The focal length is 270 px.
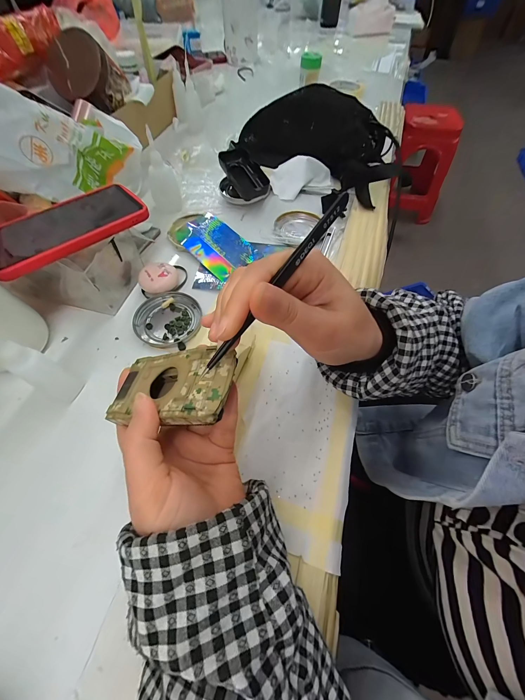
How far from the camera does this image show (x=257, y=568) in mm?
137

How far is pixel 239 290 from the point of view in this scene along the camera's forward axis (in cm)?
14.7

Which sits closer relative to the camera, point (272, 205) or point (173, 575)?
point (173, 575)

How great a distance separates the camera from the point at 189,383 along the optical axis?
167 mm

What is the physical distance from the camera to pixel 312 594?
0.666ft

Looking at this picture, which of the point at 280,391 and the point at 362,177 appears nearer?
the point at 280,391

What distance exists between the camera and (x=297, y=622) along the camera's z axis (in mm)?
137

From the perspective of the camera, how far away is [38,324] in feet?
1.02

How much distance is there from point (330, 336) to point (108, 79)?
0.63 metres

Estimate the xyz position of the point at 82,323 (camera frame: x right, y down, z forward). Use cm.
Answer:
(-22.0, -3.2, 33.5)

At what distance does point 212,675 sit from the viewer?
0.375 ft

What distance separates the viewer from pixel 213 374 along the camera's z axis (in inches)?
6.52

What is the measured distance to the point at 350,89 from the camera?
30.72 inches

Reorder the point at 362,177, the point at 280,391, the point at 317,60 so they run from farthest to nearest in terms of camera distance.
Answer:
1. the point at 317,60
2. the point at 362,177
3. the point at 280,391

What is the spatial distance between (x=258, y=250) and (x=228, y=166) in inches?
7.55

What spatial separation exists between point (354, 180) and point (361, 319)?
431mm

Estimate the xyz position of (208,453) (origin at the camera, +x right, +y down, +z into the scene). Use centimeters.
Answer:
(-3.8, 7.3, 19.4)

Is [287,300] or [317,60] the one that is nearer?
[287,300]

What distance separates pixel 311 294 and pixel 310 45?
1.77 m

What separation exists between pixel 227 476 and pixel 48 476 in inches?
7.60

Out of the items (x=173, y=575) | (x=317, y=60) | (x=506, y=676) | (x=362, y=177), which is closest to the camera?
(x=173, y=575)

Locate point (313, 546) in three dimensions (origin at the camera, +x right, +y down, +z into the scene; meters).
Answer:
(0.041, 0.158, 0.221)

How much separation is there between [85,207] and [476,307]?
518mm
